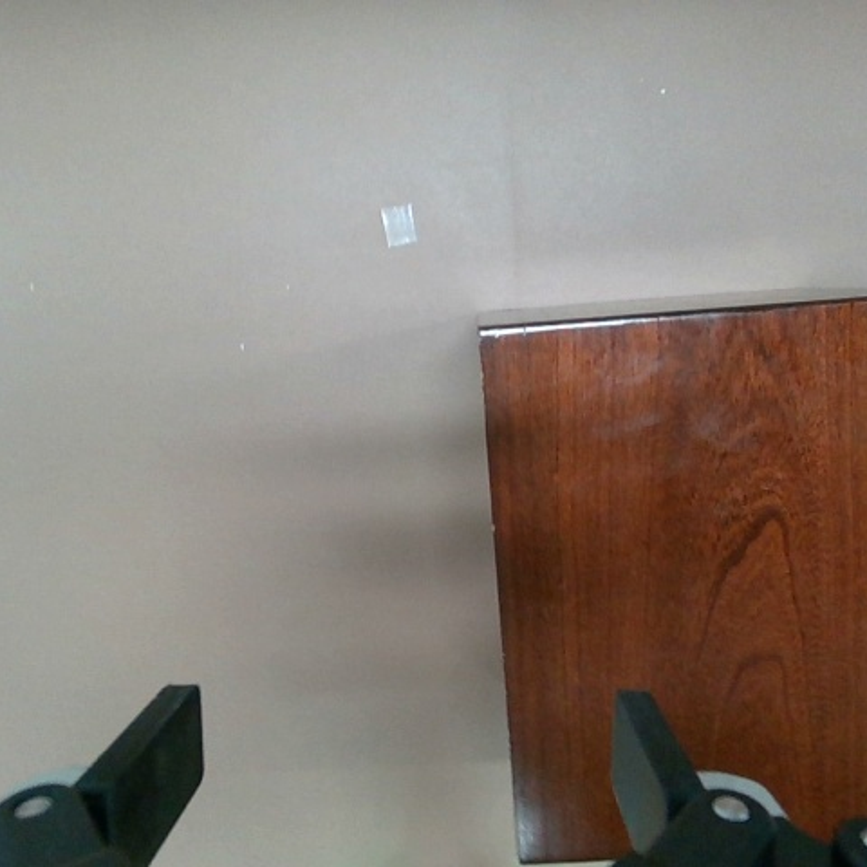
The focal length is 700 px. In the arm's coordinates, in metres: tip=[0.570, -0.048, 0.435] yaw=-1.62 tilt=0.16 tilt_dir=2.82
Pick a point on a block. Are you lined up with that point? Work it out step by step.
Block: pixel (719, 470)
Where the gripper would land: (463, 390)
Offset right in the image ≈ 0.148 m
Offset up in the image ≈ -0.011 m
Image right, in the arm's axes = (cos(yaw), sin(yaw)) = (cos(-1.62), sin(-1.62)) = (-0.049, -0.999)
Image up, in the arm's axes = (-sin(yaw), cos(yaw)) = (0.999, -0.049)
Move = offset right × image right + offset up × image up = 0.148 × (-0.049, -0.999) + (-0.011) × (0.999, -0.049) = (-0.018, -0.147) m
Goal = tip + move = (0.570, -0.048) + (-0.018, -0.147) = (0.552, -0.195) m
Distance to move = √((-0.018)² + (-0.147)²) = 0.148 m
Lined up (within 0.02 m)? 0.148 ≥ 0.02, so no
